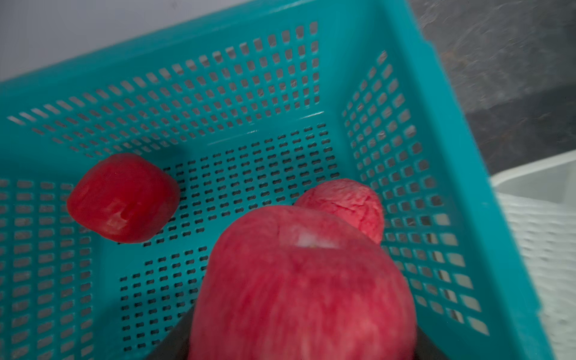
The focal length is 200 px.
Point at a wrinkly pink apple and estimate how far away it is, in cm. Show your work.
Position in the image: (346, 205)
Edge pixels: (314, 187), (384, 220)
Size in the image = √((384 − 314)² + (220 − 187)²) = 77 px
Physical size ≈ 5.4 cm
Depth = focal length × physical size / size in the image = 200 × 5.4 / 77 = 14.0 cm
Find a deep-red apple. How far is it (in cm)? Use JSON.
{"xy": [123, 197], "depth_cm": 16.2}
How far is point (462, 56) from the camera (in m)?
0.224
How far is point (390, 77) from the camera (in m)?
0.133
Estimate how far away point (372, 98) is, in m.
0.156
